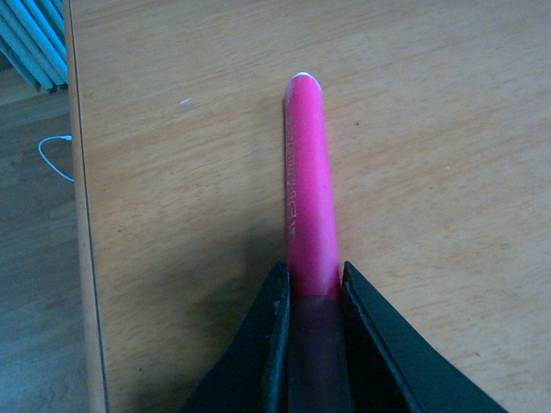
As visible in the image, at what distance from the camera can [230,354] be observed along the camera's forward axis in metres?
0.065

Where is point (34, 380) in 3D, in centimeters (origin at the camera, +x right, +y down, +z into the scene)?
(-41.8, 29.4, 59.1)

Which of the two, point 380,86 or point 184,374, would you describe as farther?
point 380,86

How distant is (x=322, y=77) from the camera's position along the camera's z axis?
158 mm

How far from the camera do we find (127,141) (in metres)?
0.146

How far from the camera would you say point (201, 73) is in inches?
6.56

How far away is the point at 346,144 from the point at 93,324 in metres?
0.109

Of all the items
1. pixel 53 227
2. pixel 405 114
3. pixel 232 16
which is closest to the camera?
pixel 405 114

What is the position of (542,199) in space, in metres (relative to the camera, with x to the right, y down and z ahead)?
(0.092, -0.004, 0.117)

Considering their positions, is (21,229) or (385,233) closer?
(385,233)

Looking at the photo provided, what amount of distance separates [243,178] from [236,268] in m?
0.036

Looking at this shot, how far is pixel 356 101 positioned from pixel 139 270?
11.0 centimetres

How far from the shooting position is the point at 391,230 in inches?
4.51

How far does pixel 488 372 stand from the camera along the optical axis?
91mm

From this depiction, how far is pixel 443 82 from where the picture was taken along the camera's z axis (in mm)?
151

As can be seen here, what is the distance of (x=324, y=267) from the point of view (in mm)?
97

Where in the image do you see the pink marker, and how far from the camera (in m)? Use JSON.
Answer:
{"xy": [308, 188], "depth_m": 0.112}

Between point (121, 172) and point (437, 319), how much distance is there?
4.89 inches
